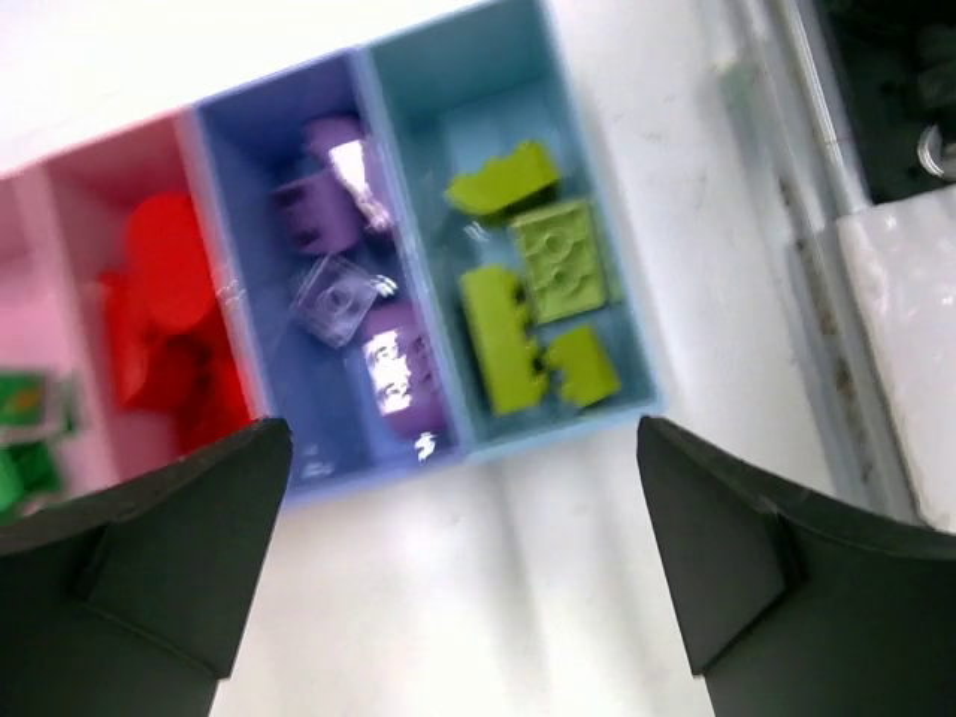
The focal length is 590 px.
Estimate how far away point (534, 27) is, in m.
0.242
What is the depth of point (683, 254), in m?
0.281
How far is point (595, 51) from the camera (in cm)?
28.9
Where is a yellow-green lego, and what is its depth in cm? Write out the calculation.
Pixel: (516, 387)
Edge pixels: (484, 266), (523, 408)
Size in pixels = √((523 − 484)² + (408 − 266)²) = 147 px
Physical size ≈ 6.5 cm
Depth = focal length × physical size ÷ size in pixels = 590 × 6.5 ÷ 147 = 26.1 cm
